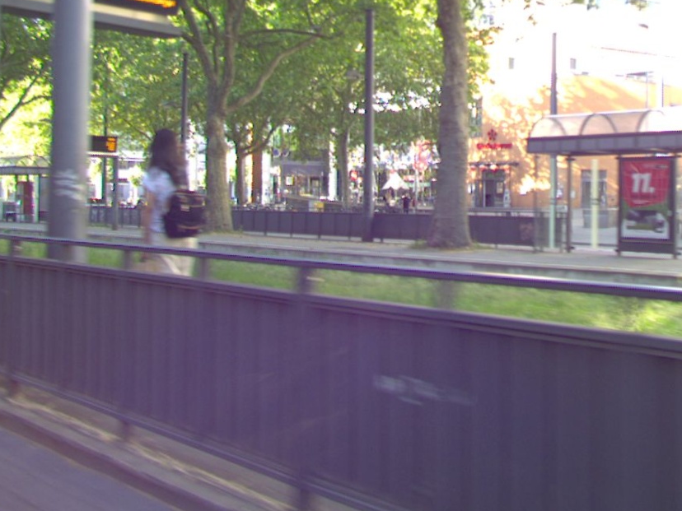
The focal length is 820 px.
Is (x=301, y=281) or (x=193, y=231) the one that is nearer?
(x=193, y=231)

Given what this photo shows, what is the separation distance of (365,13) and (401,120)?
20.4 meters

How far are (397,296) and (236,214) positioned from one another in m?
18.6

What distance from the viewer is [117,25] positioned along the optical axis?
47330 mm

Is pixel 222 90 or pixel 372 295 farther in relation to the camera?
pixel 222 90

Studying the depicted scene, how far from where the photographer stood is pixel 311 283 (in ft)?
43.8

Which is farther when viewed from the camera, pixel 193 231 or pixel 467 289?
pixel 467 289

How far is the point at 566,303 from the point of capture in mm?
11301

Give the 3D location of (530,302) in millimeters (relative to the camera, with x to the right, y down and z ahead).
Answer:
(2536, 614, 10772)

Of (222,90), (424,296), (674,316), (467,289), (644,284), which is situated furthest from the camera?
(222,90)

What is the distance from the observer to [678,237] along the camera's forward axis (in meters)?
17.1

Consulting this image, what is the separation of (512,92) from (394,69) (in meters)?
24.8

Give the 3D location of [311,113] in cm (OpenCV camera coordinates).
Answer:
(-166, -836, 4964)

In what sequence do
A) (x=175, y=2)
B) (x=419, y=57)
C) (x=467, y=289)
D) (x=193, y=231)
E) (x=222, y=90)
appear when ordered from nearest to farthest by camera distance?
1. (x=193, y=231)
2. (x=175, y=2)
3. (x=467, y=289)
4. (x=222, y=90)
5. (x=419, y=57)

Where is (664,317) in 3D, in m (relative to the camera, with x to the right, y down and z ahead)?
(3.85, 0.73, 9.48)

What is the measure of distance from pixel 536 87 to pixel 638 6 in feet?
152

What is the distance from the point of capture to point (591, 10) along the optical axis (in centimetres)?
2262

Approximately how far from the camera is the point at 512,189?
66480 mm

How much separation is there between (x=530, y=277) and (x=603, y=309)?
149 inches

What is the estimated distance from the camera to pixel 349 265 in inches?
694

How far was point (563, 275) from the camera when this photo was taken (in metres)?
13.6

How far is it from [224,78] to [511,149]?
1696 inches

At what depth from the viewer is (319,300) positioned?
12.3 m
